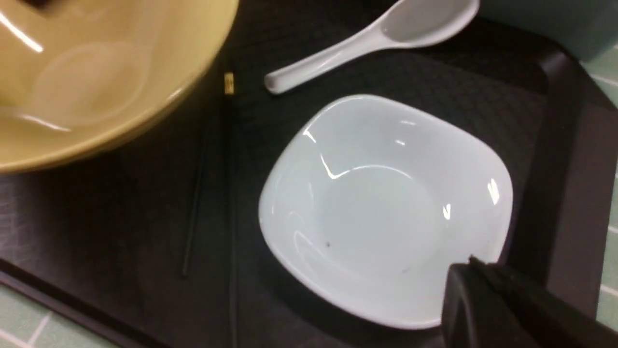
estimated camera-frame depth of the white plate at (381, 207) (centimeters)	27.0
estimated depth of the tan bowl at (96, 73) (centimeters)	31.2
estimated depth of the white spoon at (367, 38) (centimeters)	32.0
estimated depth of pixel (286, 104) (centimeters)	30.9
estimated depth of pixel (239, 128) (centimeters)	30.0
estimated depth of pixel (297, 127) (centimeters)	30.1
